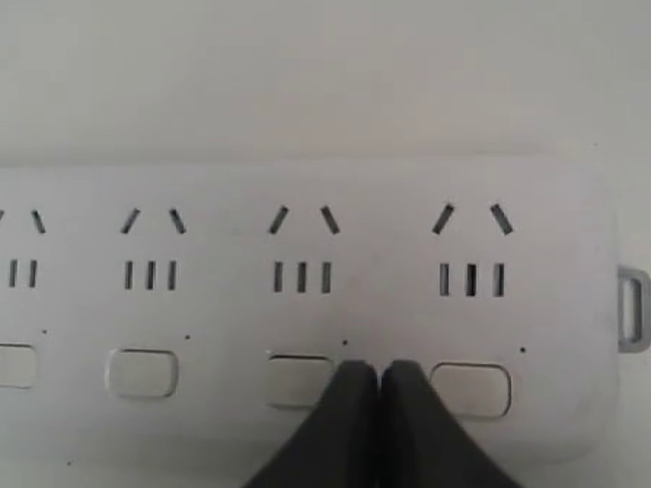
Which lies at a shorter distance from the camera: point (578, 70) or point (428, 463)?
Point (428, 463)

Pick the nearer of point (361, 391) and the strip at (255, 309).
Point (361, 391)

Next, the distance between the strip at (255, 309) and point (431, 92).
~75 mm

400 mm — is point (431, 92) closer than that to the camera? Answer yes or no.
Yes

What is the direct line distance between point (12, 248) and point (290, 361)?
~83 mm

